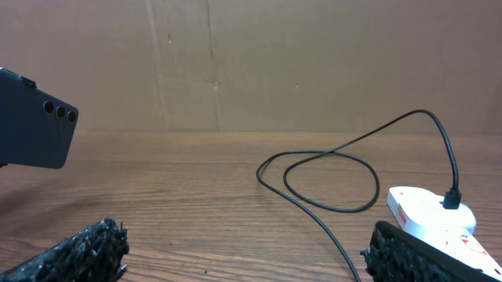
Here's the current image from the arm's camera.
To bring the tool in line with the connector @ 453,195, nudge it right.
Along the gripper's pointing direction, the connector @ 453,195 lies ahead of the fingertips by 17.1 centimetres.
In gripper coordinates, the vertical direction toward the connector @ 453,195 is down.
